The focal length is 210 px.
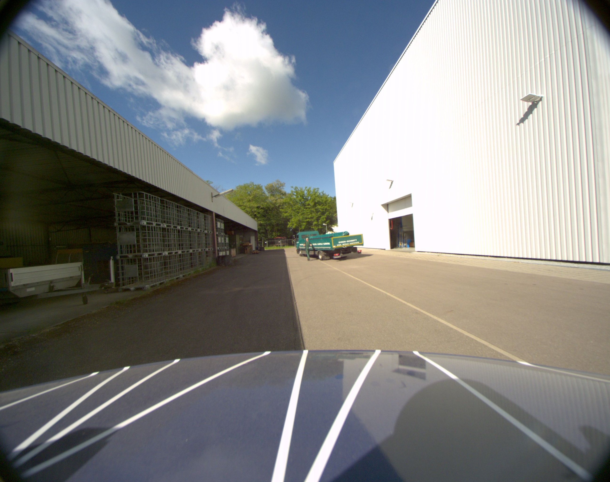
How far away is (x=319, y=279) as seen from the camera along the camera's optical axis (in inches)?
360

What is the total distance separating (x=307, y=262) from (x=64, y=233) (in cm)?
2169

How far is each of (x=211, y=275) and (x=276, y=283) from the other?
5.06 meters

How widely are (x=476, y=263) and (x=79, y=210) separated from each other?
81.4 ft

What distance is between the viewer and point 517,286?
5850 millimetres

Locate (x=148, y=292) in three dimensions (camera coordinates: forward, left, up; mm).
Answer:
(7413, 5448, -1684)

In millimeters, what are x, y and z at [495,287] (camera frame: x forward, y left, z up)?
(5937, -5247, -1226)

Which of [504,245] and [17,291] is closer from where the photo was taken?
[17,291]

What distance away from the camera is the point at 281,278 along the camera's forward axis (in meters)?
9.77

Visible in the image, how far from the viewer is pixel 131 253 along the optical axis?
323 inches

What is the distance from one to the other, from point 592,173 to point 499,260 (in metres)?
4.28

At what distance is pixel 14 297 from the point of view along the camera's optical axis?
507cm

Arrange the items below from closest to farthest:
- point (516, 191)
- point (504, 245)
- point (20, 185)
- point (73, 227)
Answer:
point (516, 191), point (504, 245), point (20, 185), point (73, 227)

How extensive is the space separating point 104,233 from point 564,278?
3382 centimetres

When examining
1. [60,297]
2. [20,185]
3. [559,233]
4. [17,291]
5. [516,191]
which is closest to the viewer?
[17,291]

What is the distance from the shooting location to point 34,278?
5.48 metres

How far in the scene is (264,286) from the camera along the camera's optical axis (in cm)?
823

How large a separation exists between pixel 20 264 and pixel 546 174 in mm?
26761

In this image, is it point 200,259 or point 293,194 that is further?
point 293,194

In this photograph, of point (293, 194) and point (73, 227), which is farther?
point (293, 194)

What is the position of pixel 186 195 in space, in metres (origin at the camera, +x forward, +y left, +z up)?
(10.94, 6.13, 2.43)

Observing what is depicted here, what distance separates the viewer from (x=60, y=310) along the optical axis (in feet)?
19.6

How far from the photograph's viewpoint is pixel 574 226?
7016 mm
